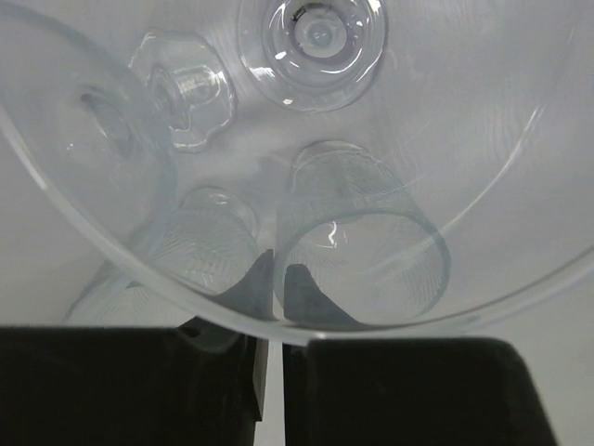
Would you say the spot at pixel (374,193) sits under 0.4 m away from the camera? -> Yes.
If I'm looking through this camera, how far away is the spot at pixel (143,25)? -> Estimated at 20.8 cm.
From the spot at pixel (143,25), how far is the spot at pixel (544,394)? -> ~44.0 cm
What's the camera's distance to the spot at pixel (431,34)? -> The camera is 20.5 cm from the spot at pixel (431,34).
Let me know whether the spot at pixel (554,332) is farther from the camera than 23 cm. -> Yes.
